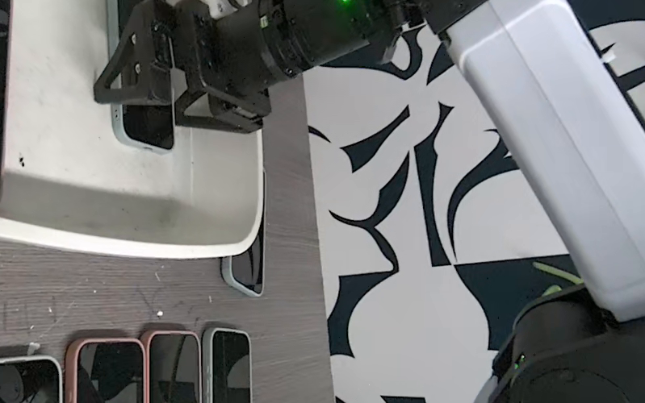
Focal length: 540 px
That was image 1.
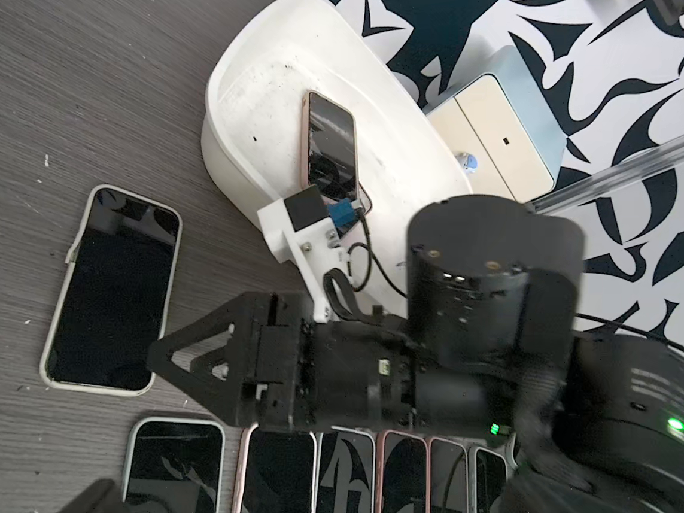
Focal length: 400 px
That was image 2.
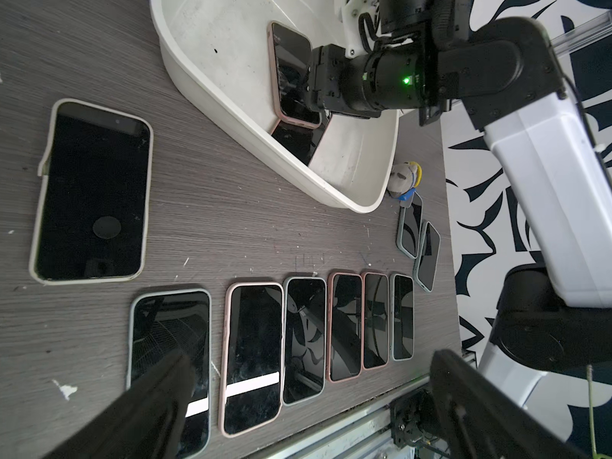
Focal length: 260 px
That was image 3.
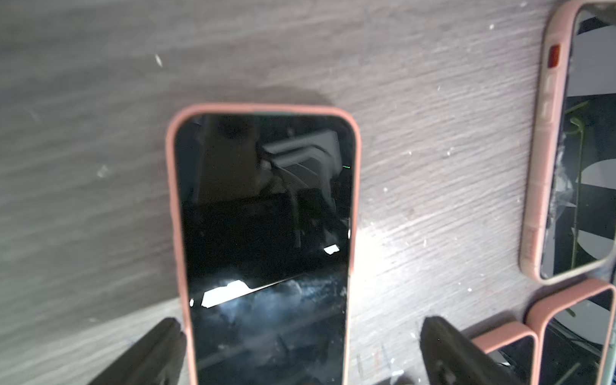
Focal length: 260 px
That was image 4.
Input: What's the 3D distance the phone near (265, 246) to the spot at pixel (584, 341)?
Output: ~10.1 inches
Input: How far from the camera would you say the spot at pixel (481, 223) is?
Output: ~5.9 inches
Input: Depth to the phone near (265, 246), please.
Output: ~4.1 inches
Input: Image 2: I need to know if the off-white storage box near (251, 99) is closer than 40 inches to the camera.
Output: yes
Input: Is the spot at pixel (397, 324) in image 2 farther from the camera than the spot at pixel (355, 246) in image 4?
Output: yes
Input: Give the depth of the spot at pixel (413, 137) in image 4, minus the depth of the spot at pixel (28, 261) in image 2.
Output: -5.9 inches
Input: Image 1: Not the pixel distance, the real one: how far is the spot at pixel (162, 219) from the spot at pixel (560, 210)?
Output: ~11.0 inches
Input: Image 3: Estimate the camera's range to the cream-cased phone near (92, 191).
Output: ~9.2 inches
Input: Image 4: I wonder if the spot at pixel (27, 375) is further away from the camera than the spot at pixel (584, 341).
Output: no
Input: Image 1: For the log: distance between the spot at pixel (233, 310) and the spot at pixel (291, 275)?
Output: ~6.0 inches
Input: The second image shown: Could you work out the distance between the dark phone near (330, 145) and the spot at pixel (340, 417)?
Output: ~13.9 inches
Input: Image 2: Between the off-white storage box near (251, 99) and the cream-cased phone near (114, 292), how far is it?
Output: ~10.4 inches
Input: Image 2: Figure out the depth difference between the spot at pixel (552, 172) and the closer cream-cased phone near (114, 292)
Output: ~10.9 inches
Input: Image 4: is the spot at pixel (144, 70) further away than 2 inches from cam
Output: yes
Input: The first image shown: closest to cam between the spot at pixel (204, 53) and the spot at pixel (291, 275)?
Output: the spot at pixel (204, 53)
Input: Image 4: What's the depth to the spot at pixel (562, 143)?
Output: ~5.7 inches
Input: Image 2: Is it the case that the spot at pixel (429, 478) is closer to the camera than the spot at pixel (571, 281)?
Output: no
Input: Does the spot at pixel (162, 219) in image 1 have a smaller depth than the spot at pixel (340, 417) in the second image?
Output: no
